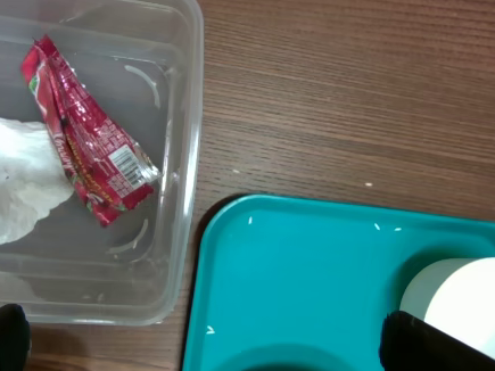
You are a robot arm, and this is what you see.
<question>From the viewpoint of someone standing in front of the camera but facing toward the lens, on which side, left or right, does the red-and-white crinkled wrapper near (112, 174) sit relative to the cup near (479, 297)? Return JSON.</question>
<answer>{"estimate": "right"}</answer>
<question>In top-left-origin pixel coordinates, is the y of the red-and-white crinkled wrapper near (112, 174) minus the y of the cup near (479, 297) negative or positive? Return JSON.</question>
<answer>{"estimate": "negative"}</answer>
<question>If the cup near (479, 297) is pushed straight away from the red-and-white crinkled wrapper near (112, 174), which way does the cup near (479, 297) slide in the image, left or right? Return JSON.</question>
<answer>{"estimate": "right"}</answer>
